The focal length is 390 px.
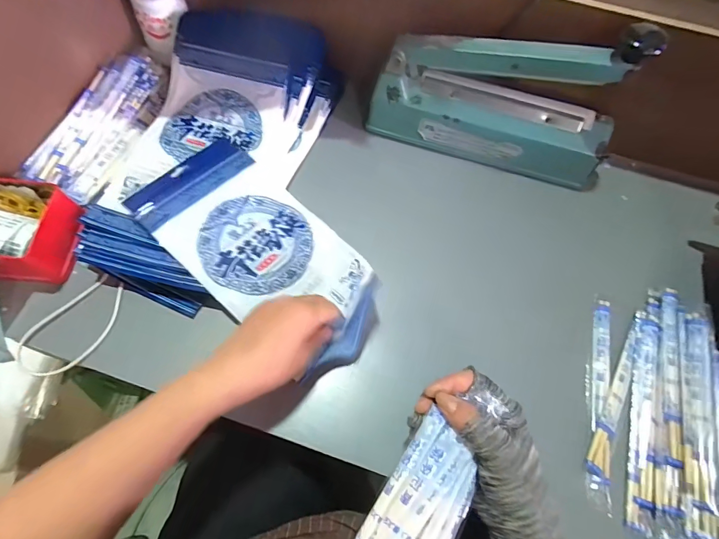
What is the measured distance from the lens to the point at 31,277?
1.352 feet

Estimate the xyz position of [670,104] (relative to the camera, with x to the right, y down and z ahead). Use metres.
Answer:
(0.405, -0.215, 0.502)

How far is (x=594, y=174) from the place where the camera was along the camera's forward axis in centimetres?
52.0

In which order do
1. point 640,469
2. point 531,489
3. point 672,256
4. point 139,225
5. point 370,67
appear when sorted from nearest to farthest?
1. point 531,489
2. point 640,469
3. point 139,225
4. point 672,256
5. point 370,67

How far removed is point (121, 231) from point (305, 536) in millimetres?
392

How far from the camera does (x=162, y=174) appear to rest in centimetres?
45.4

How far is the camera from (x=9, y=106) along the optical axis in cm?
45.7

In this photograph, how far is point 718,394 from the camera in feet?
1.264

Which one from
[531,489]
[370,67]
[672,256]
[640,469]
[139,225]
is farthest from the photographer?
[370,67]

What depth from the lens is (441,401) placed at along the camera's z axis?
1.013 feet

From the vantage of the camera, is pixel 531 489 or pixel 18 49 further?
pixel 18 49

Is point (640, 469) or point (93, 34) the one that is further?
point (93, 34)

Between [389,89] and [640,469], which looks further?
[389,89]

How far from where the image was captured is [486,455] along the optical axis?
0.281 m

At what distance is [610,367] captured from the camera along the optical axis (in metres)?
0.413

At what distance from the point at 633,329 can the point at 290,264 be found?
390mm

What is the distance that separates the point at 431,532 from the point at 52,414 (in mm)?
657

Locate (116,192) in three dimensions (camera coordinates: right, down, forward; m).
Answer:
(-0.289, -0.092, 0.459)

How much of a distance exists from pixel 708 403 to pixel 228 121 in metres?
0.627

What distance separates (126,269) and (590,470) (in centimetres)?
51.5

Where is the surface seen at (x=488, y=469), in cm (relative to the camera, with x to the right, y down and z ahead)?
(9.4, 14.6, 28.2)

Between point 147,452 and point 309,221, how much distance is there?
0.283 m

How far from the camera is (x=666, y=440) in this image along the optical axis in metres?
0.373
